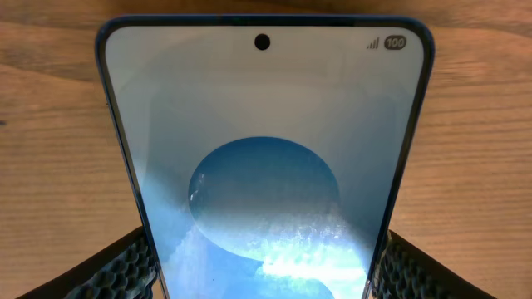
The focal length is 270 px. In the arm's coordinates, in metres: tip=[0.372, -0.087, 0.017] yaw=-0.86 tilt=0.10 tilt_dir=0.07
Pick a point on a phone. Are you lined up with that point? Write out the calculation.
Phone: pixel (264, 103)
Spot straight below the gripper: (265, 245)
Offset right in the image ≈ -0.001 m
Offset up in the image ≈ 0.052 m
Image right, in the arm's axes = (cos(yaw), sin(yaw)) = (cos(-0.86), sin(-0.86)) = (0.652, -0.758)
Image up, in the arm's axes = (-sin(yaw), cos(yaw)) = (0.758, 0.652)
Move = offset right * image right + offset up * image up = -0.001 * (0.652, -0.758) + 0.052 * (0.758, 0.652) = (0.039, 0.035) m
Target = tip + move = (0.372, -0.087) + (0.039, 0.035) = (0.411, -0.052) m
Length of the move = sqrt(0.039^2 + 0.035^2) = 0.052 m
Lined up (within 0.02 m)? 0.052 >= 0.02, so no
